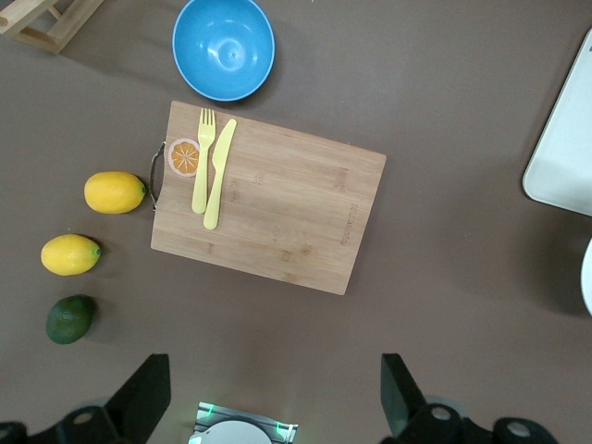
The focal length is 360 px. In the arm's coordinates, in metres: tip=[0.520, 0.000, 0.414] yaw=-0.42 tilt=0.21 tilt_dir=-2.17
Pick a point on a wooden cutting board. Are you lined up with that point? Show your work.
Wooden cutting board: pixel (299, 191)
Where the gripper would land: (302, 188)
Gap right in the picture ~ -0.005 m
Gap up in the picture ~ -0.006 m
Picture right, in the arm's axes = (cos(yaw), sin(yaw)) = (cos(-0.42), sin(-0.42)) = (0.913, -0.408)
Picture up, in the arm's axes = (-sin(yaw), cos(yaw)) = (0.408, 0.913)
Move = gap right * picture right + gap up * picture up = -0.005 * (0.913, -0.408) + (-0.006) * (0.408, 0.913) = (-0.007, -0.003) m
Target = tip + move = (0.520, 0.000) + (-0.007, -0.003) = (0.513, -0.003) m
Length of the move = sqrt((-0.007)**2 + (-0.003)**2) = 0.008 m
Lined up (within 0.02 m)? 0.008 < 0.02, so yes
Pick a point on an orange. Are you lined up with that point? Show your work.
Orange: pixel (183, 152)
Where the gripper would land: (302, 188)
Gap right in the picture ~ -0.179 m
Gap up in the picture ~ 0.058 m
Picture right, in the arm's axes = (cos(yaw), sin(yaw)) = (cos(-0.42), sin(-0.42)) = (0.913, -0.408)
Picture up, in the arm's axes = (-sin(yaw), cos(yaw)) = (0.408, 0.913)
Move = gap right * picture right + gap up * picture up = -0.179 * (0.913, -0.408) + 0.058 * (0.408, 0.913) = (-0.140, 0.126) m
Target = tip + move = (0.520, 0.000) + (-0.140, 0.126) = (0.380, 0.126) m
Length of the move = sqrt((-0.140)**2 + 0.126**2) = 0.188 m
Lined up (within 0.02 m)? 0.188 >= 0.02, so no
